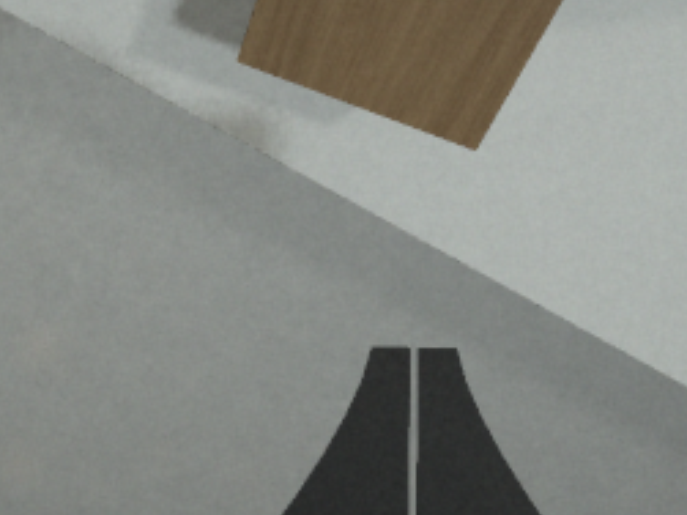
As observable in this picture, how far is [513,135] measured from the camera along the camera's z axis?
280 millimetres

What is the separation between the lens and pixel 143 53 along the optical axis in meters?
0.27

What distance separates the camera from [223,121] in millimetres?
284

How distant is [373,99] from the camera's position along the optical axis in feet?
0.68

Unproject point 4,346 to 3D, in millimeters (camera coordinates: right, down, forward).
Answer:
(-557, 144, 1537)

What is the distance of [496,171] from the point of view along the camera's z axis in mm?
290

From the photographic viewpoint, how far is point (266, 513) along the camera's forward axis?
70.93 inches

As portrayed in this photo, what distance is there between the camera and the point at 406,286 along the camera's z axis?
4.604 ft

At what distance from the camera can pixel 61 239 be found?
54.37 inches

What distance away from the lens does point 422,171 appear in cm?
29.1
